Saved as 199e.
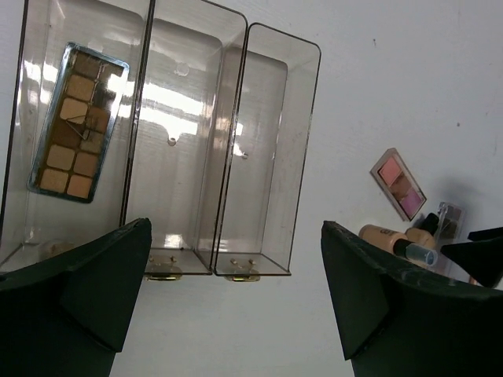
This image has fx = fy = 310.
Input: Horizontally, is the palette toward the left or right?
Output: right
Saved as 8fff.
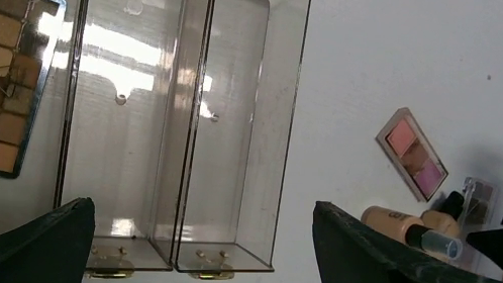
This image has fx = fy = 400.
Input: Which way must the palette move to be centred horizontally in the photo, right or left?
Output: left
